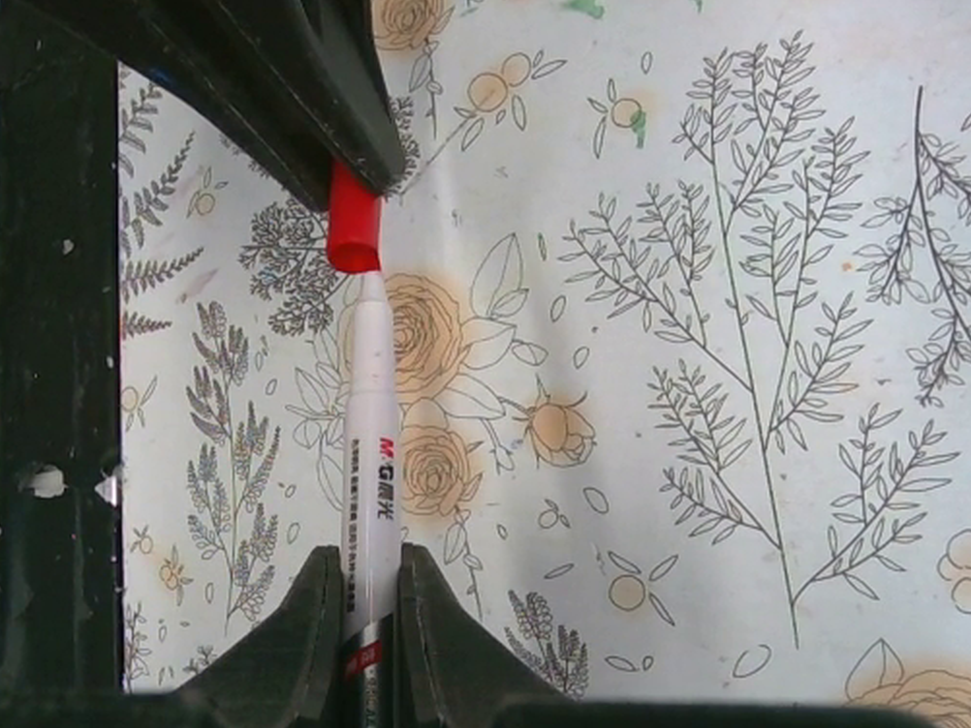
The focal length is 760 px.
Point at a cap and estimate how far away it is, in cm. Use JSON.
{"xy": [353, 219], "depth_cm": 15.6}
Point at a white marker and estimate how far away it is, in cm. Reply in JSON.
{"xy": [376, 428], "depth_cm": 13.6}
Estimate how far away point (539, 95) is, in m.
0.220
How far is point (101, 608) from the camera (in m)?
0.270
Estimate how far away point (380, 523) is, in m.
0.129
